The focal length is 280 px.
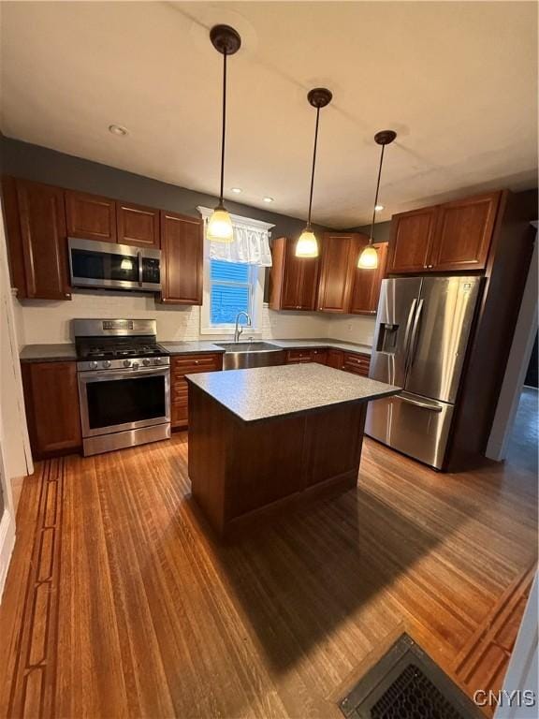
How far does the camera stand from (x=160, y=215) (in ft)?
9.73

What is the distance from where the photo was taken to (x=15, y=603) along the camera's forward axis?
141 cm

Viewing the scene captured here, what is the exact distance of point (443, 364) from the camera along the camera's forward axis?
8.82 feet

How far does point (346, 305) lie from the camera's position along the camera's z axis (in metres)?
4.14

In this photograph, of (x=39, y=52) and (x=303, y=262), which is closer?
(x=39, y=52)

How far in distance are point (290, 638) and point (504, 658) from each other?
38.8 inches

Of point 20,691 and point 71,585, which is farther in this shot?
point 71,585

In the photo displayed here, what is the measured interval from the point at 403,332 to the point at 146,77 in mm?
2828

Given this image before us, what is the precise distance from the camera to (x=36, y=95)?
5.98 feet

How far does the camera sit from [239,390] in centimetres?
176

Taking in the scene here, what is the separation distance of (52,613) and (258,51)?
9.61 ft

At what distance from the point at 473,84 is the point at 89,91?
2.22 m

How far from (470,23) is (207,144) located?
1792 mm

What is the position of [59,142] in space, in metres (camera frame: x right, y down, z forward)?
(-1.79, -1.84, 2.42)

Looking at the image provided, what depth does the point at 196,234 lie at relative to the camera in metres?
3.20

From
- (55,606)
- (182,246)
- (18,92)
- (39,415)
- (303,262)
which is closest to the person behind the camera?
(55,606)

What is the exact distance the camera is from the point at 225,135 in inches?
85.0

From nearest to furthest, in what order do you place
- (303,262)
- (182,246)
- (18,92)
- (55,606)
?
1. (55,606)
2. (18,92)
3. (182,246)
4. (303,262)

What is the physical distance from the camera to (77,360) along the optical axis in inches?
97.7

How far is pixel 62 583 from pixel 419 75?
10.7 feet

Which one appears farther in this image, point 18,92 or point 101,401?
point 101,401

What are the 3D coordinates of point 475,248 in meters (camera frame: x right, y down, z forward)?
(1.82, -0.98, 2.51)

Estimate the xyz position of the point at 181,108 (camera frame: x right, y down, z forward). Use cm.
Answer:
(-58, -166, 188)
